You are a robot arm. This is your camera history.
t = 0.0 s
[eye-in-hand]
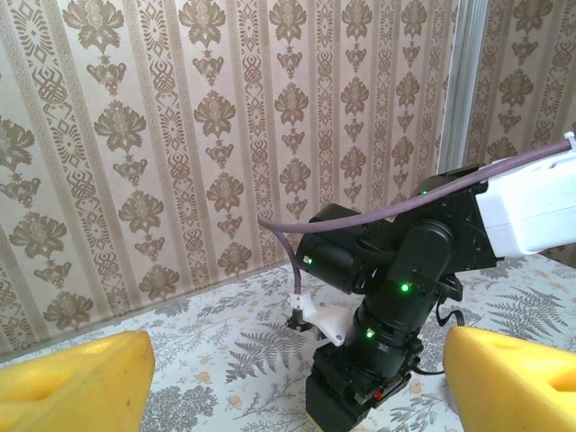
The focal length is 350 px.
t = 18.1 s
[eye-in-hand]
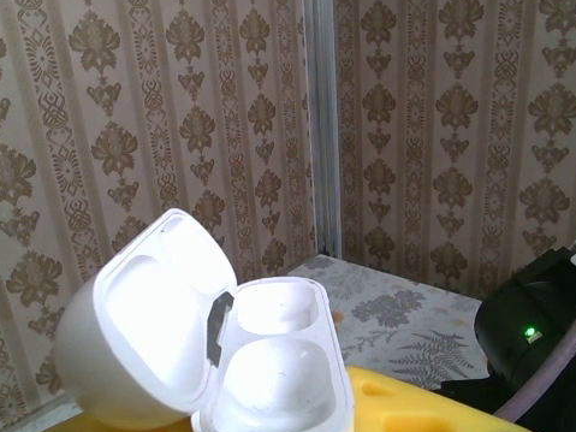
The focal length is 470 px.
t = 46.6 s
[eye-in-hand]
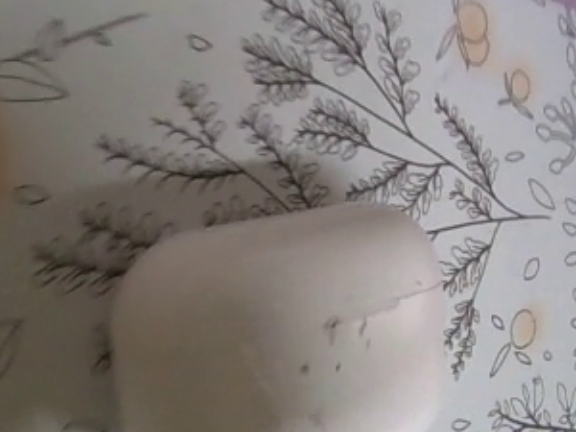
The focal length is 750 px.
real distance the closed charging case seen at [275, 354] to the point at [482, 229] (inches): 3.1
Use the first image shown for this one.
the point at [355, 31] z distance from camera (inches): 25.0
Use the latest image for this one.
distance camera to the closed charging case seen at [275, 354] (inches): 4.1
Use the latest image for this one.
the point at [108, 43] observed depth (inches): 4.4
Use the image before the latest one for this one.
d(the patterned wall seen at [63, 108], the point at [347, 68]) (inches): 19.9
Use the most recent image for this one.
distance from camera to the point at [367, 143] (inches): 5.7
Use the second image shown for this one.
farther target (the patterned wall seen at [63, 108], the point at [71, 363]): patterned wall seen at [63, 108]
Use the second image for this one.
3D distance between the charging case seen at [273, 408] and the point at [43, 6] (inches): 23.8
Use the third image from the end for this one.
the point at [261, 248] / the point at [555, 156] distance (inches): 21.4
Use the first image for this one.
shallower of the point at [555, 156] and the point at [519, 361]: point at [519, 361]
